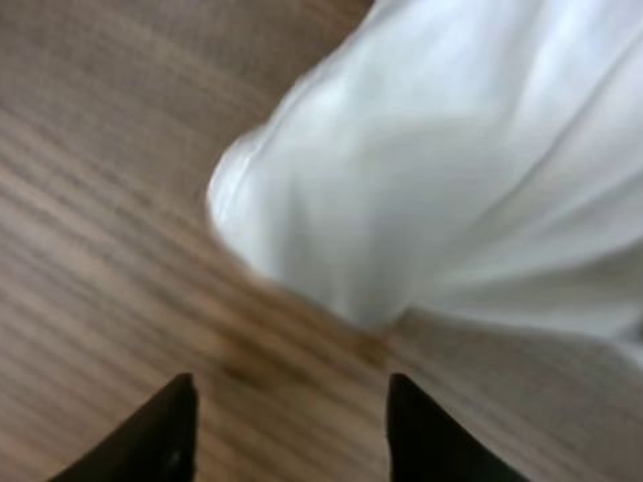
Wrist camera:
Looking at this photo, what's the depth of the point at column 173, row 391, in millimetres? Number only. 81
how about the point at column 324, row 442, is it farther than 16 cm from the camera No.
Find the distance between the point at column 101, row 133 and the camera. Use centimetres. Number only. 9
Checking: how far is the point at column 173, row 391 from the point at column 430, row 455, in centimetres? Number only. 5
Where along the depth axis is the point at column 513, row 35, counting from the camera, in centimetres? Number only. 8
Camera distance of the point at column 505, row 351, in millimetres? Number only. 104
